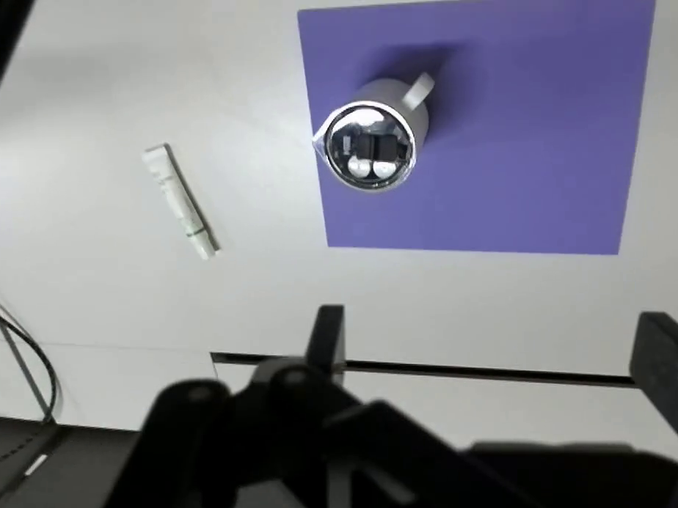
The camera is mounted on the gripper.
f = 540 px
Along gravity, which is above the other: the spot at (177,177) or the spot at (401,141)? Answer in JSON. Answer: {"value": "spot at (401,141)"}
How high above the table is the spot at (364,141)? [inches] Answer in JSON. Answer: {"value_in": 3.6}
